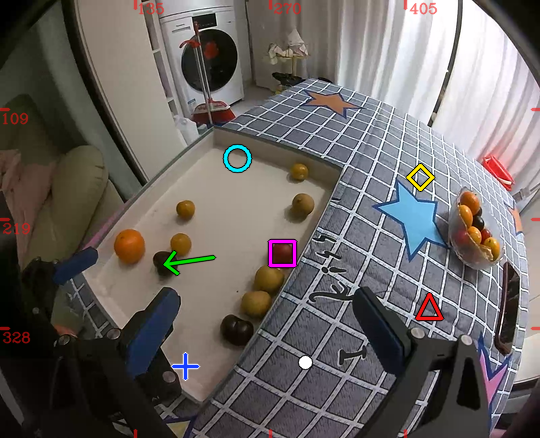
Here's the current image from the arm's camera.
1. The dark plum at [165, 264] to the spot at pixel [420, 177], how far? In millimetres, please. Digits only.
398
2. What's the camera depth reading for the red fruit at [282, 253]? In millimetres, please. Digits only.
197
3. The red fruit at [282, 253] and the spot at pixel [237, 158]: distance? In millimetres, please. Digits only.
172
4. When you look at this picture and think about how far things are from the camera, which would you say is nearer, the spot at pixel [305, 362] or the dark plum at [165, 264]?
spot at pixel [305, 362]
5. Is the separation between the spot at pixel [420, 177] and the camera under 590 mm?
Yes
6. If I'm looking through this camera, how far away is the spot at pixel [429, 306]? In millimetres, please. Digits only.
171
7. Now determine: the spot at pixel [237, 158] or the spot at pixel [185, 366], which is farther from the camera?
spot at pixel [237, 158]
